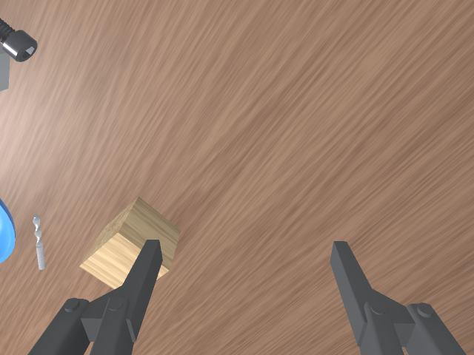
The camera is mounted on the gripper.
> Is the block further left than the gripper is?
yes
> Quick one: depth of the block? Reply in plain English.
The depth at the block is 19.0 cm.
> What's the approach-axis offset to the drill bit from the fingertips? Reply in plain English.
Along the tool axis, the drill bit sits beyond the tool tip by 7.8 cm.
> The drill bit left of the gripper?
yes
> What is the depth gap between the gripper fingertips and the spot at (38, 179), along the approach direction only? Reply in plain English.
Along the tool axis, the spot at (38, 179) sits beyond the tool tip by 8.2 cm.
